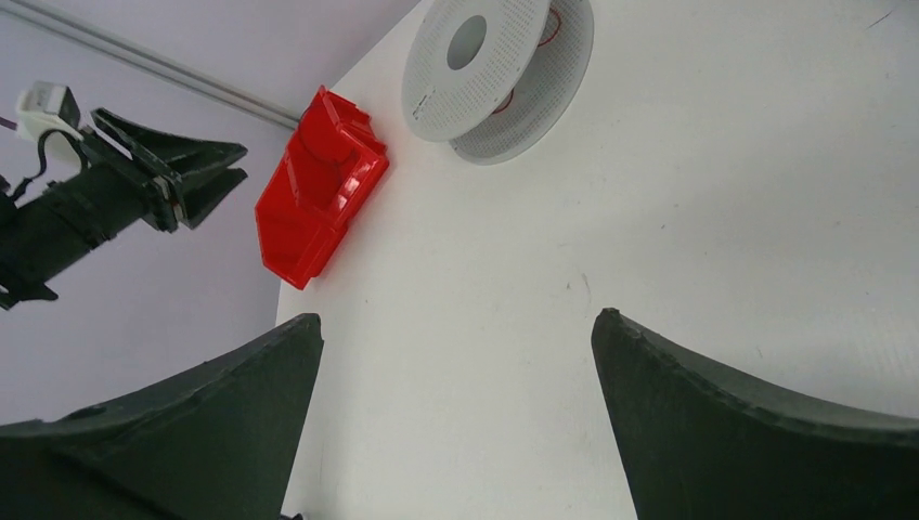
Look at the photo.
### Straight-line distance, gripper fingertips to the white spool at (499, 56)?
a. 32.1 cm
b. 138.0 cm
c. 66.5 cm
a.

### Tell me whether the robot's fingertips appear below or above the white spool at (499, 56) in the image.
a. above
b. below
b.

